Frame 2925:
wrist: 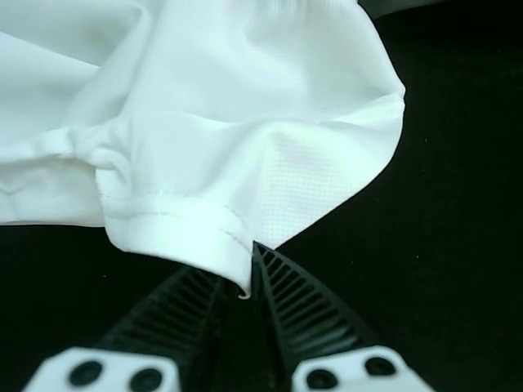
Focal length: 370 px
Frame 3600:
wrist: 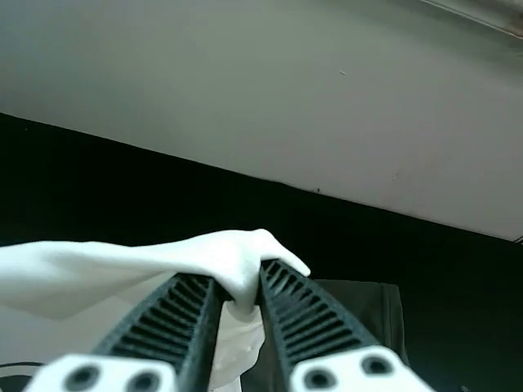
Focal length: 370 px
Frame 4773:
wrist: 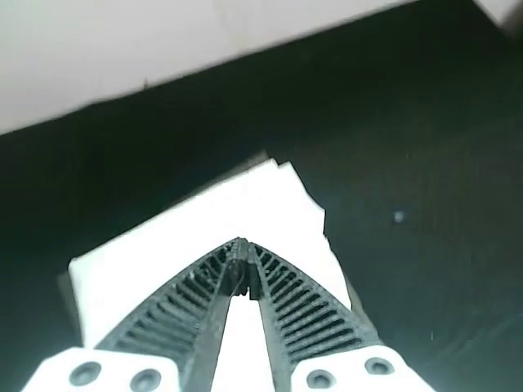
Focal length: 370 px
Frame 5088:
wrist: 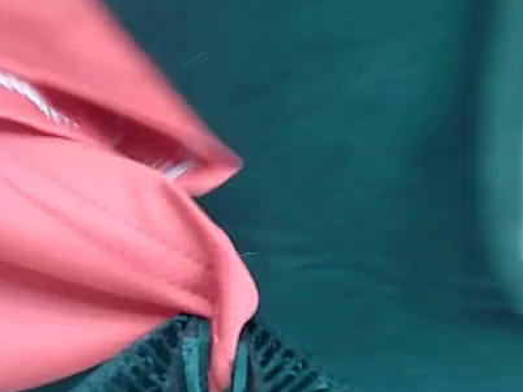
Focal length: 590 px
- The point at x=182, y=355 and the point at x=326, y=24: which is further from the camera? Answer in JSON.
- {"result": "point at x=326, y=24"}
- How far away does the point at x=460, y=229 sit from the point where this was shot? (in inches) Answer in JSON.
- {"result_in": 8.1}
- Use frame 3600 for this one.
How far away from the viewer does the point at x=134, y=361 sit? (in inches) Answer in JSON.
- {"result_in": 3.0}
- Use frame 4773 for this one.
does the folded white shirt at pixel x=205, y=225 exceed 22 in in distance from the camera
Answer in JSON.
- {"result": false}
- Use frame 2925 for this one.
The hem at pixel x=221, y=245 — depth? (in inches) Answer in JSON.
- {"result_in": 4.8}
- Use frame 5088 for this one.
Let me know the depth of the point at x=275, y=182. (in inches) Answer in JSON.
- {"result_in": 8.0}
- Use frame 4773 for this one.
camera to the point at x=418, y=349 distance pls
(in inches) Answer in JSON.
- {"result_in": 10.1}
